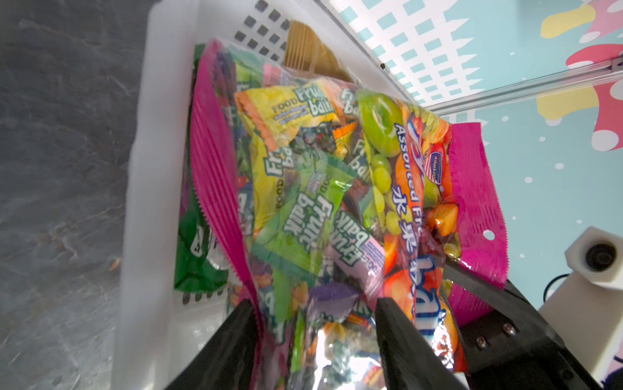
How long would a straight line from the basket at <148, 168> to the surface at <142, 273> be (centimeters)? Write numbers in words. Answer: Four centimetres
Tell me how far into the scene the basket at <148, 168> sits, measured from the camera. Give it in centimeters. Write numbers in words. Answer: Eight centimetres
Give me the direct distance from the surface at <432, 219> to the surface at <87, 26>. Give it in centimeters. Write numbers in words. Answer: Twenty-eight centimetres
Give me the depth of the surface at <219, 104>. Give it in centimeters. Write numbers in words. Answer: Eight centimetres
